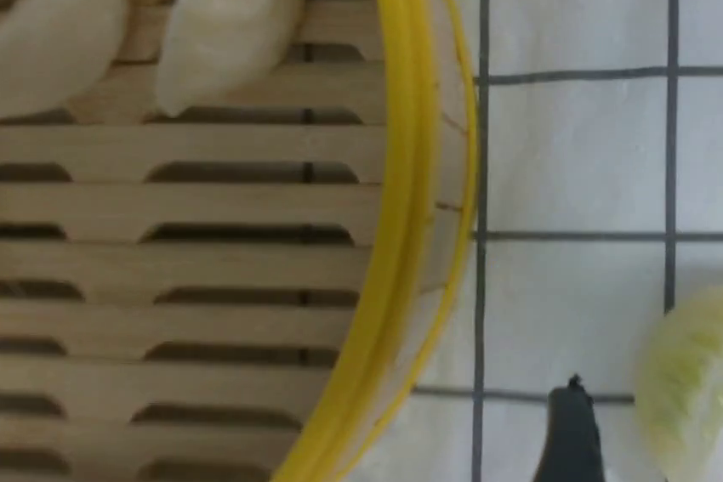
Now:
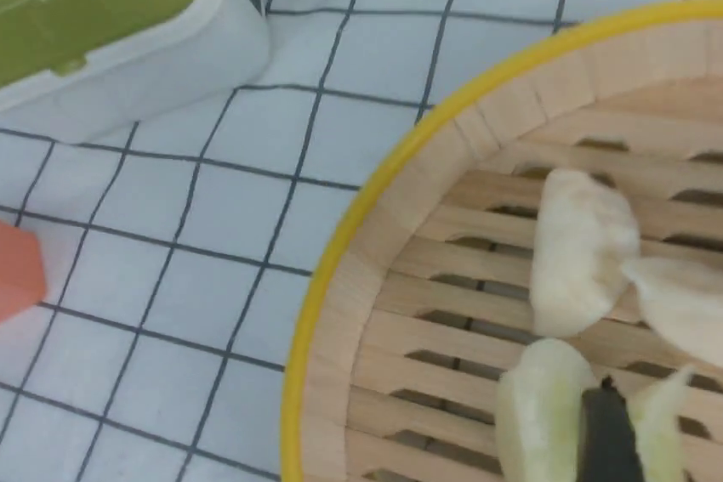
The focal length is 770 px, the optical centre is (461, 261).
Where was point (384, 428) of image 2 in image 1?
out of view
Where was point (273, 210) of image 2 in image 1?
out of view
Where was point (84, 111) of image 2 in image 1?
out of view
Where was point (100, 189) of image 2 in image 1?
out of view
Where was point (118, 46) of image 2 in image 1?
out of view
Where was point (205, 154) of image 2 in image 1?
out of view
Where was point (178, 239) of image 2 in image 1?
out of view
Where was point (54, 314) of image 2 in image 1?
out of view
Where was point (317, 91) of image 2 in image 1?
out of view
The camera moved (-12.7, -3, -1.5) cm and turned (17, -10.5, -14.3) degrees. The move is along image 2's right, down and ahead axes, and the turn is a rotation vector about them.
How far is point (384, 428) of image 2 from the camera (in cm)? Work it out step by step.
In image 1: out of view, so can't triangulate
Depth: about 24.9 cm
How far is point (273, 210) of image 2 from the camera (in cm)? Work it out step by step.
In image 1: out of view, so can't triangulate
Depth: about 32.0 cm
